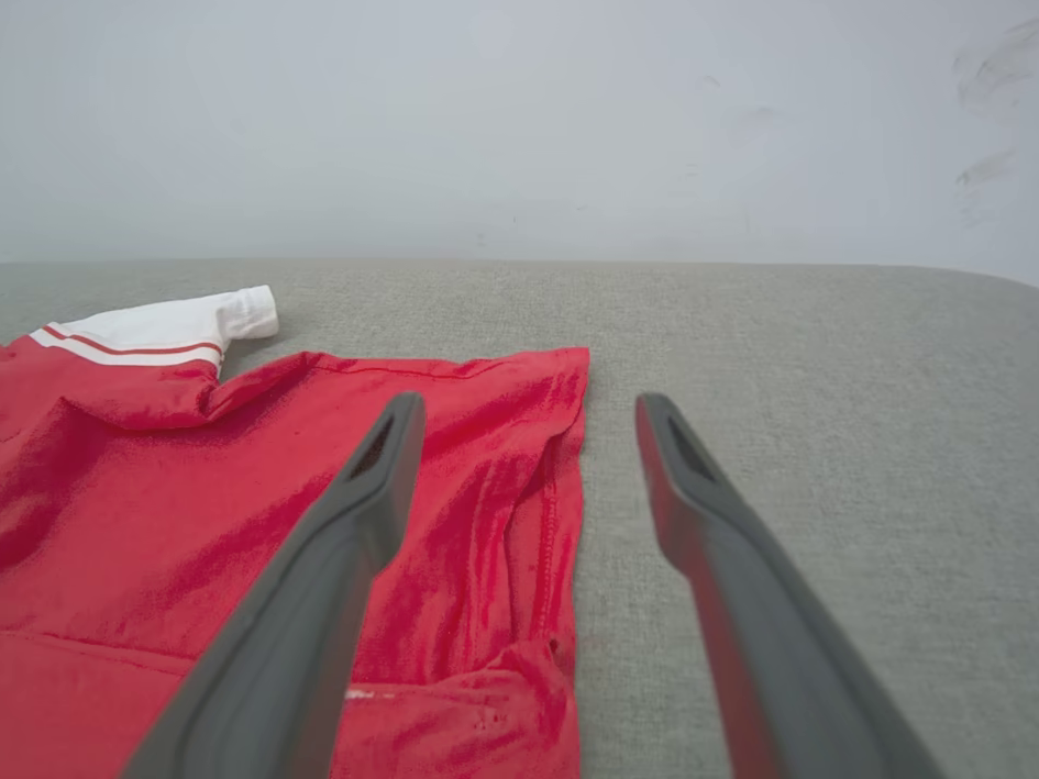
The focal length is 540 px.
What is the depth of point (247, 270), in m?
0.432
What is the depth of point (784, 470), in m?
0.235
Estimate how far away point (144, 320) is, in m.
0.320
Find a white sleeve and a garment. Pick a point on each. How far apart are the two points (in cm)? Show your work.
White sleeve: pixel (172, 332), depth ≈ 30.5 cm
Garment: pixel (69, 489), depth ≈ 23.3 cm
Gap across the image ≈ 7.6 cm
Depth gap = 30.5 − 23.3 = 7.2 cm
Straight-line distance = √(gap across the image² + depth gap²) = √(7.6² + 7.2²) = 10.5 cm
